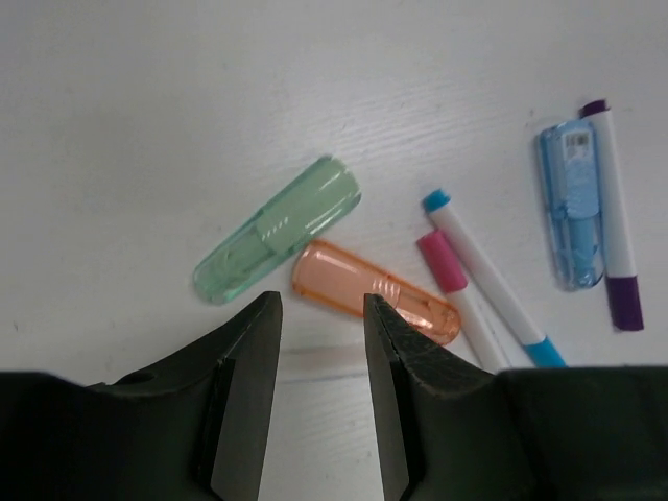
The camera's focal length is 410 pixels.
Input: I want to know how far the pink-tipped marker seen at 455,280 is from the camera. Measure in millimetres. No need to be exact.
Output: 199 mm
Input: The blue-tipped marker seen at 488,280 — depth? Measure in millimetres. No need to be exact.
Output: 205 mm
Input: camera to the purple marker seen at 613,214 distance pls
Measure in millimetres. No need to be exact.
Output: 212 mm
